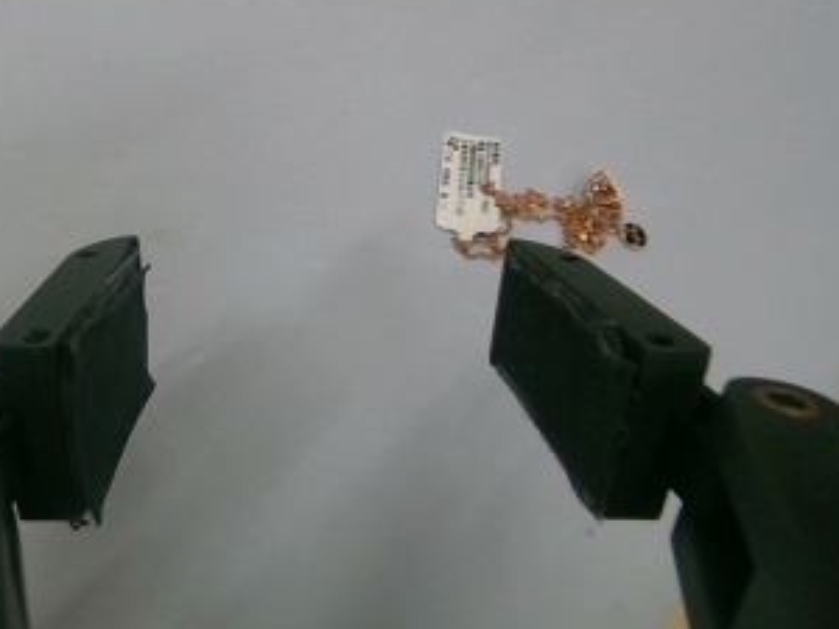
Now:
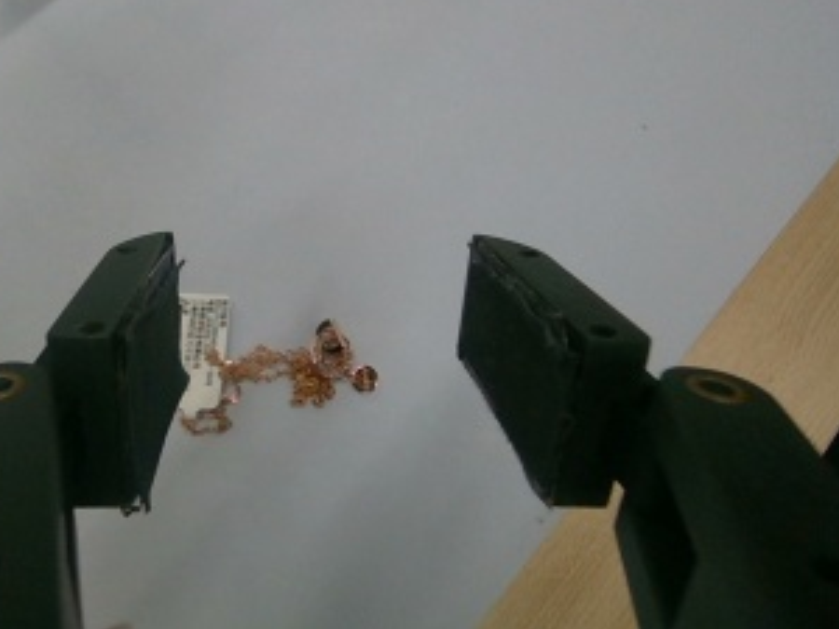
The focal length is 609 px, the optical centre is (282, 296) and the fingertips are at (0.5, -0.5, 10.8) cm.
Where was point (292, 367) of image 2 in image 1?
[561, 213]
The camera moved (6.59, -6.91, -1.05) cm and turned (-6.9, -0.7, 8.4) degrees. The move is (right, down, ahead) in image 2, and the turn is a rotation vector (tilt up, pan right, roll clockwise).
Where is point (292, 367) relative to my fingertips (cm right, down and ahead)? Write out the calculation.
In image 1: (561, 213)
Lens distortion: small
With the camera's turn undone = (561, 213) rotated by (6.9, 0.7, -8.4) degrees = (557, 94)
Disparity in y = 94 - 367 = -273 px
Pixels from centre = 94 - 296 = -202 px
Depth = (focal length * move down - pixels from centre * move ahead) / disparity = (609 * (-6.91) - (-202) * (-1.05)) / (-273) = (-4208.19 - 212.1) / (-273) = -4420.29 / (-273) = 16.2 cm
Right of the camera = (x - centre x) * depth / focal length = (292 - 282) * 16.2 / 609 = 0.3 cm
Down from the camera = (y - centre y) * depth / focal length = (367 - 296) * 16.2 / 609 = 1.9 cm
From the fingertips = (right, down, depth) - fingertips = (0.3, 1.9, 16.2) - (0.5, -0.5, 10.8) = (-0.2, 2.4, 5.4) cm
If I closed now, would that point be between the fingertips? no
